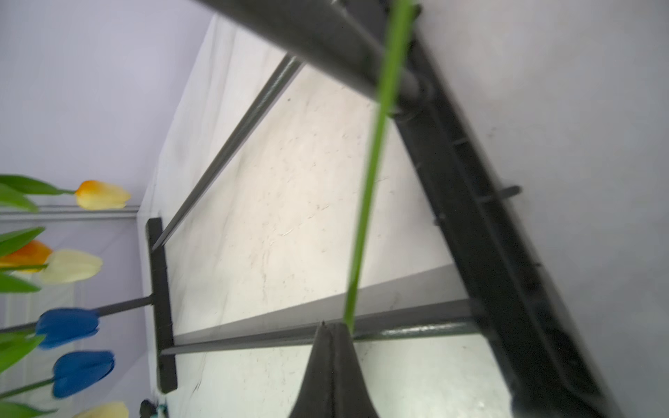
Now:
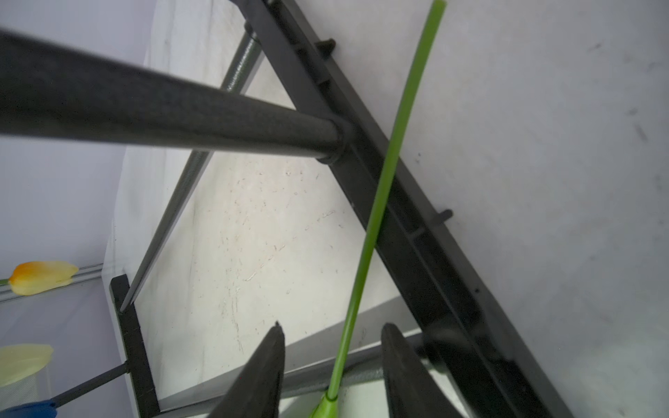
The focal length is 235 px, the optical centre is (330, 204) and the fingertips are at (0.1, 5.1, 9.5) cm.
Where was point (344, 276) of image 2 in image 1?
[386, 242]
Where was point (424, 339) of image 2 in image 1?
[473, 307]
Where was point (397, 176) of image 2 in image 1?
[472, 142]
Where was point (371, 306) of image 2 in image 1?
[410, 273]
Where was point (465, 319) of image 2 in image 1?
[524, 288]
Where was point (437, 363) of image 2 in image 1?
[486, 329]
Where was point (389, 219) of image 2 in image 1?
[457, 182]
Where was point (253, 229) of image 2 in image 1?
[297, 187]
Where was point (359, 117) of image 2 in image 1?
[439, 82]
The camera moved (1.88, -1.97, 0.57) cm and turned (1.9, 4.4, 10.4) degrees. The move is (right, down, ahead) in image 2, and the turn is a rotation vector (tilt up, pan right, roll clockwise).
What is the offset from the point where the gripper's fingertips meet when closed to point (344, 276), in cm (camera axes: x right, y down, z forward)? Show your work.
Same point in image 1: (386, 242)
Lens distortion: small
With the camera's turn undone = (386, 242) rotated by (-1.9, -4.4, -10.4) degrees = (374, 240)
Parallax in y = 240 - 276 = -36 px
Pixels from centre = 240 - 204 = 36 px
Depth = (focal length * move down - pixels from centre * move ahead) / parallax = (235 * (-1.97) - 36 * 0.57) / (-36) = (-462.95 - 20.52) / (-36) = -483.47 / (-36) = 13.4 cm
Right of the camera ~ 0.8 cm
Down from the camera ~ 3.9 cm
Offset = (right, down, depth) - fingertips = (0.8, 3.9, 13.4) - (0.1, 5.1, 9.5) = (0.7, -1.2, 3.9) cm
Is that point where the fingertips would close? no
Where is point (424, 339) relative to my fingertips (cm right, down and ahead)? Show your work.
Same point in image 1: (473, 307)
Lens distortion: small
With the camera's turn undone = (473, 307) rotated by (-1.9, -4.4, -10.4) degrees = (467, 286)
Parallax in y = 286 - 339 = -53 px
Pixels from centre = 286 - 204 = 82 px
Depth = (focal length * move down - pixels from centre * move ahead) / parallax = (235 * (-1.97) - 82 * 0.57) / (-53) = (-462.95 - 46.74) / (-53) = -509.69 / (-53) = 9.6 cm
Right of the camera ~ 3.9 cm
Down from the camera ~ 5.2 cm
Offset = (right, down, depth) - fingertips = (3.9, 5.2, 9.6) - (0.1, 5.1, 9.5) = (3.8, 0.1, 0.1) cm
Is that point where the fingertips would close? maybe
